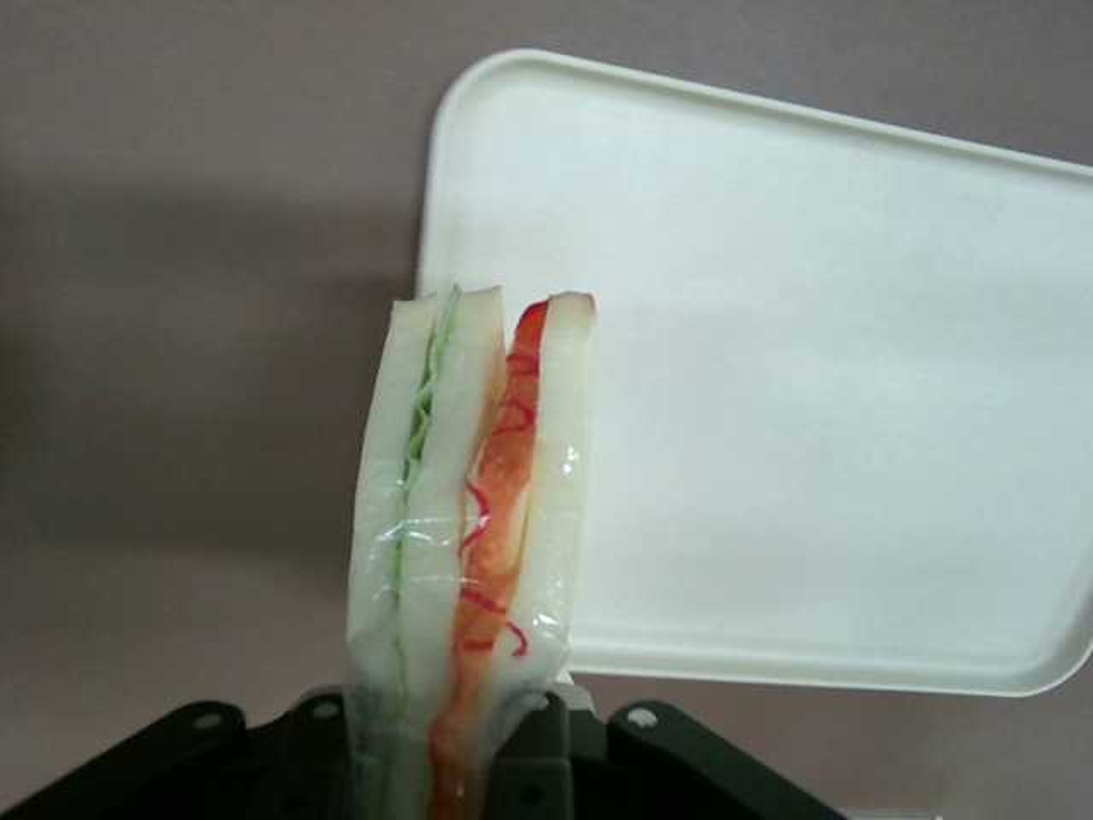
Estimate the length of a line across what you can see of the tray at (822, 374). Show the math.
Real span ≈ 27.4 cm
Opposite edges: (742, 680), (774, 102)
Span in pixels = √((774 - 742)² + (680 - 102)²) = 579 px
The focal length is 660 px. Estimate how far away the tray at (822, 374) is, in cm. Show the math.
Distance = focal length · real span / span in pixels = 660 · 27.4 / 579 = 31.2 cm
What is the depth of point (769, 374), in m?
0.29
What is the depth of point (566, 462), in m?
0.12
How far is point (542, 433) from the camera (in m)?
0.12
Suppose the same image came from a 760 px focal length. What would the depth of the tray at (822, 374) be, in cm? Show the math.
Distance = focal length · real span / span in pixels = 760 · 27.4 / 579 = 36.0 cm
